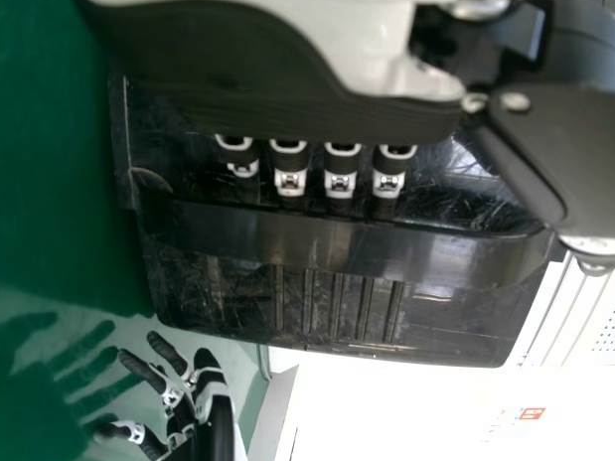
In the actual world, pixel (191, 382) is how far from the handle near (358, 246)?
~4.7in.
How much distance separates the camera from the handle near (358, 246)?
~6.2in.
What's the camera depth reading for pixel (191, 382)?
~7.7in.
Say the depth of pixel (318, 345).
~9.0in.
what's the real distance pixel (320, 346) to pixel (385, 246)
~3.9in.
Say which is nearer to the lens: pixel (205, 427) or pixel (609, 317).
Pixel (205, 427).
